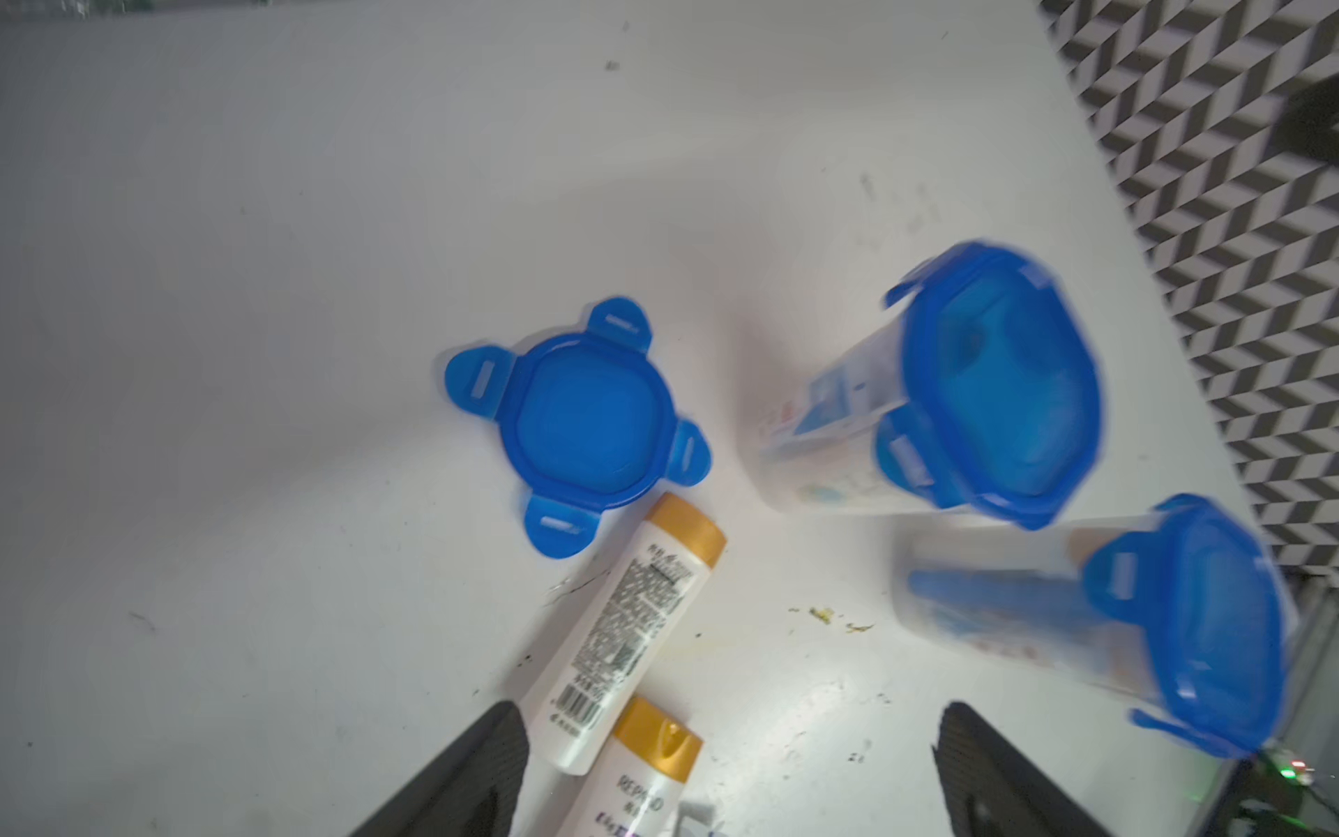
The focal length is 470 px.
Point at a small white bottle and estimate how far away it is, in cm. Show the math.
Location: (574, 702)
Edges: (586, 612), (653, 654)
Span in pixels = √((653 - 586)² + (654 - 612)²) = 79 px
Physical span ≈ 3.7 cm
Depth = focal length · physical span / span in pixels = 470 · 3.7 / 79 = 22.0 cm
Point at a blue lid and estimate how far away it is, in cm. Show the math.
Location: (579, 405)
Edges: (509, 457), (658, 373)
Span in pixels = √((658 - 509)² + (457 - 373)²) = 171 px
Physical span ≈ 8.7 cm
Depth = focal length · physical span / span in pixels = 470 · 8.7 / 171 = 23.9 cm
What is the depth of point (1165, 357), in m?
0.464
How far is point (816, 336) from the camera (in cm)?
31.0
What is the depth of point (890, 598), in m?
0.299
